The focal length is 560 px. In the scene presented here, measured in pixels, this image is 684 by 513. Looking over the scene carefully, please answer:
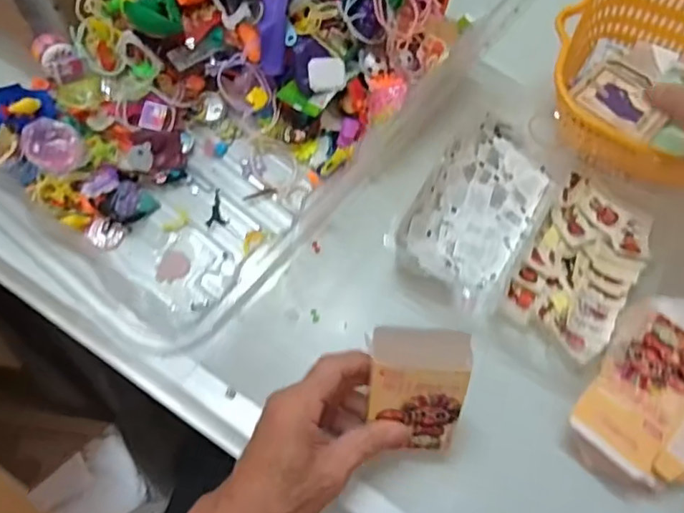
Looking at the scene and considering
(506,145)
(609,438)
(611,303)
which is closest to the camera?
(609,438)

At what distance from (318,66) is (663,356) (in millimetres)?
377

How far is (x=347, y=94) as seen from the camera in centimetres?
53.2

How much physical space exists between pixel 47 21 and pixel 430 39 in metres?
0.36

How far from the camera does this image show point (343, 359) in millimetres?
403

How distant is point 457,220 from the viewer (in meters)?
0.51

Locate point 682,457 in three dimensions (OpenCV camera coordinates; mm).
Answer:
(250, 148, 412)

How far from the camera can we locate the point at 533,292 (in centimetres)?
49.5

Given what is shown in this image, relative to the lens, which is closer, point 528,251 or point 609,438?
point 609,438

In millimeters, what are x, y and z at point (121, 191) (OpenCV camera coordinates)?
(-204, -60, 517)

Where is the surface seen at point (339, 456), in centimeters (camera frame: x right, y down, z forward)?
(-0.2, 13.8, 38.6)

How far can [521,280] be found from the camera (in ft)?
1.64

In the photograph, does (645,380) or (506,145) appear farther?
(506,145)

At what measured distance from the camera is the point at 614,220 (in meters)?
0.52

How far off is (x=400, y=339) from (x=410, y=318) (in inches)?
4.90

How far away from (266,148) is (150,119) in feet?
0.36

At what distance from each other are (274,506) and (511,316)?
25.7 centimetres

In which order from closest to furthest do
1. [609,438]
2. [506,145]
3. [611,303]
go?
[609,438], [611,303], [506,145]

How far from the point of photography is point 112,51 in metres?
0.52

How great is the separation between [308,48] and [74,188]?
9.85 inches

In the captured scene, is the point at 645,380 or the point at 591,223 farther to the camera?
the point at 591,223

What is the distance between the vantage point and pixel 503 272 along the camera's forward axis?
1.666 ft

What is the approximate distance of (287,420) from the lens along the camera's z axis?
14.82 inches
